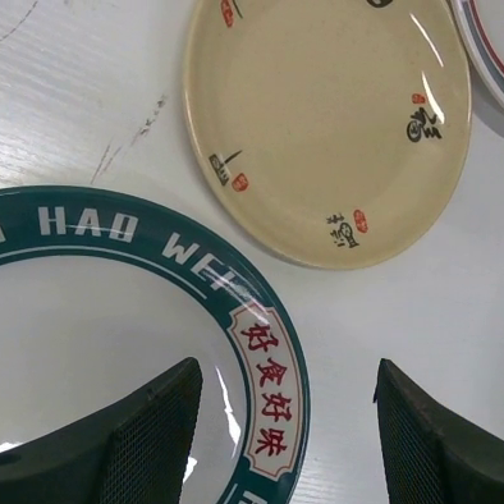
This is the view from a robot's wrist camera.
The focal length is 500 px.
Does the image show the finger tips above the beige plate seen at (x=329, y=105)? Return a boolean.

False

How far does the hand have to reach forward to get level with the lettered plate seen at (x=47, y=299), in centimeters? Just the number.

4.3

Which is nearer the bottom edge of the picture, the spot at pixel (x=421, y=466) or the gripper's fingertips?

The spot at pixel (x=421, y=466)

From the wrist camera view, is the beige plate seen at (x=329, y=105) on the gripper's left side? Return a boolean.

False

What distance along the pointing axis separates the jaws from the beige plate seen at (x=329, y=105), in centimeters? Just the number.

14.4

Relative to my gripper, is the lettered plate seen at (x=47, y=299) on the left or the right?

left

